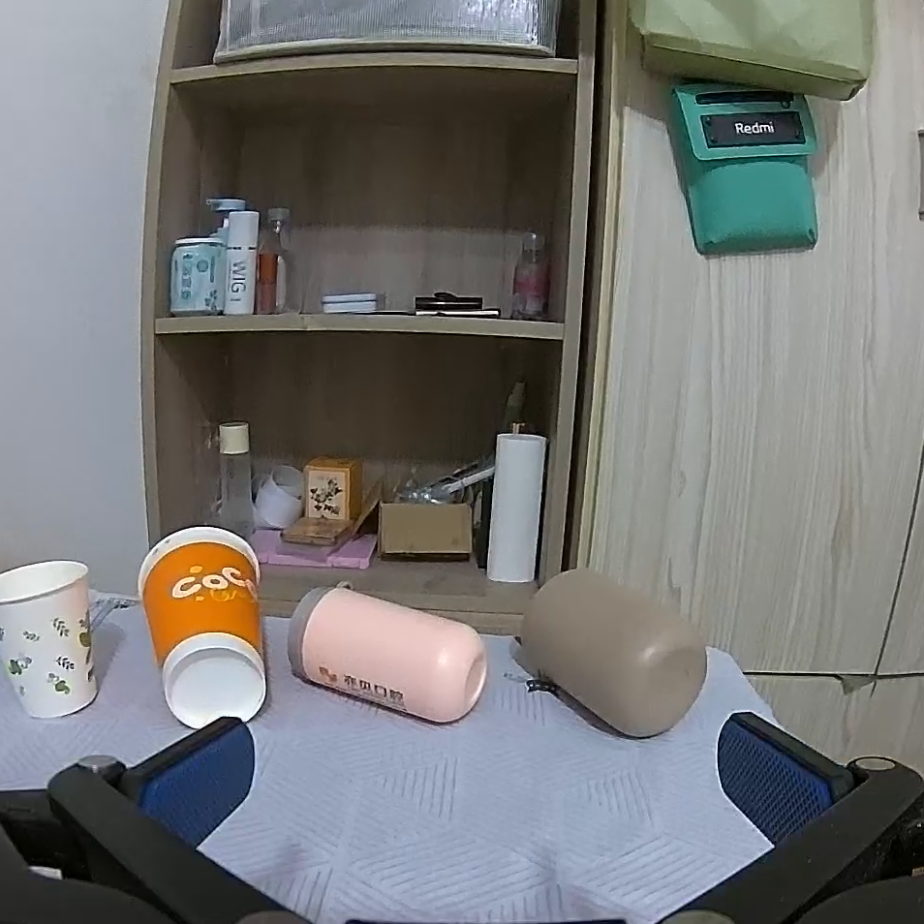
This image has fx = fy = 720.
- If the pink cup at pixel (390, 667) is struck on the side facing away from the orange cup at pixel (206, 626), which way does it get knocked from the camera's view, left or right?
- left
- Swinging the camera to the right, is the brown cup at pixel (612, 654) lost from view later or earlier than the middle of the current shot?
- later
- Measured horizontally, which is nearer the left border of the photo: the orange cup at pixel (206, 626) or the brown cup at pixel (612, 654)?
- the orange cup
